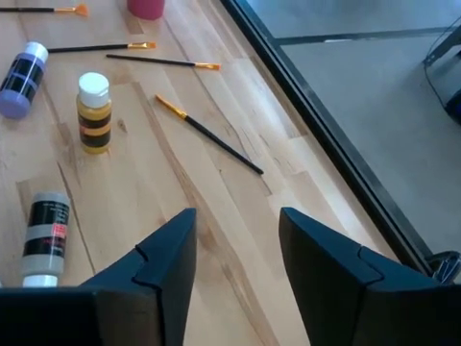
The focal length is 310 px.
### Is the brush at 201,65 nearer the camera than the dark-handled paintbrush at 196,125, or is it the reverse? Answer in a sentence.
Out of the brush at 201,65 and the dark-handled paintbrush at 196,125, closest to the camera is the dark-handled paintbrush.

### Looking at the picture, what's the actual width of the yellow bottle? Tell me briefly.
The true width of the yellow bottle is 31 mm.

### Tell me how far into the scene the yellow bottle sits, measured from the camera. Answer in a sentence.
In this image, the depth of the yellow bottle is roughly 299 mm.

